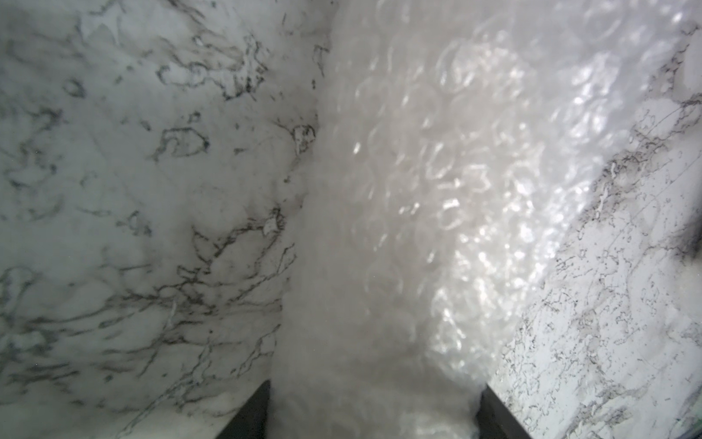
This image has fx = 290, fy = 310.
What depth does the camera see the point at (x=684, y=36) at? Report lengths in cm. 19.3
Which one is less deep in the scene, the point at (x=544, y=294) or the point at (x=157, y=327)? point at (x=157, y=327)
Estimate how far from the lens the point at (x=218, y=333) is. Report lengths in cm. 10.4
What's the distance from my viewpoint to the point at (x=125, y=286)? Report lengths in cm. 9.2
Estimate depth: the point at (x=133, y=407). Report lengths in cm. 9.7
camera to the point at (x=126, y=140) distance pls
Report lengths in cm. 8.8
